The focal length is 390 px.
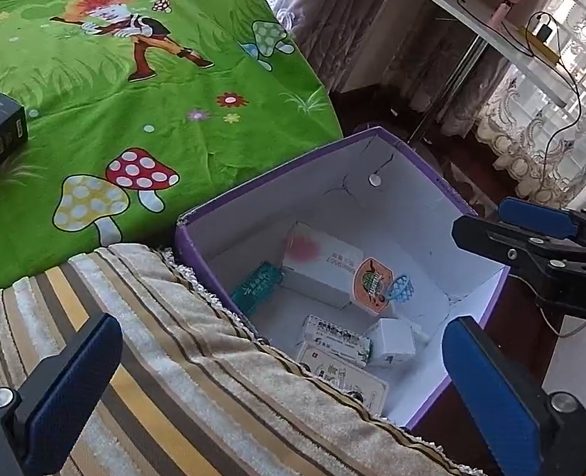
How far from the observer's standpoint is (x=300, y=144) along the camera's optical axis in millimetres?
405

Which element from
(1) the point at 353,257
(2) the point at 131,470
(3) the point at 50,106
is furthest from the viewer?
(1) the point at 353,257

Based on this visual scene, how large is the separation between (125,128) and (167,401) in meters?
0.274

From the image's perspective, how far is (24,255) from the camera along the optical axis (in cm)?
23.4

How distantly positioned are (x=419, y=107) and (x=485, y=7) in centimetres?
62.6

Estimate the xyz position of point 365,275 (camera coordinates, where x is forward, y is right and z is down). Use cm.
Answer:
(42.1, 8.0, 4.2)

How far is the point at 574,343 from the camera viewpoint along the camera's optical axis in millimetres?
1053

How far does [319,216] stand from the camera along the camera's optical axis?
500 millimetres

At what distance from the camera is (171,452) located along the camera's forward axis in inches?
4.98

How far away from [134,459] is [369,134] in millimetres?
424

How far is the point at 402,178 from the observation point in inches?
19.09

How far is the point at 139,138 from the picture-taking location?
333 mm

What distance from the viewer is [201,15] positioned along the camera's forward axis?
0.467 meters

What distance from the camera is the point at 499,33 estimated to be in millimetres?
847

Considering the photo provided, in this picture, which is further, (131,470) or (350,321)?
(350,321)

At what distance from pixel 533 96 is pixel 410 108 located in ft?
1.952

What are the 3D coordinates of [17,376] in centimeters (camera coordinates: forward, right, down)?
(13.4, -12.1, 6.5)

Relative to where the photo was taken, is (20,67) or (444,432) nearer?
(20,67)

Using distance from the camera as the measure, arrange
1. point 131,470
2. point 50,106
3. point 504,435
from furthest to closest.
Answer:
1. point 50,106
2. point 131,470
3. point 504,435

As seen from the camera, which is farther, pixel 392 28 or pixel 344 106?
pixel 344 106

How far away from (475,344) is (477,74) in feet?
5.604

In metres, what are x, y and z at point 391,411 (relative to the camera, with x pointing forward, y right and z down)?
(0.335, 0.093, 0.166)

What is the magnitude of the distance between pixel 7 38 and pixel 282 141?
0.384 metres
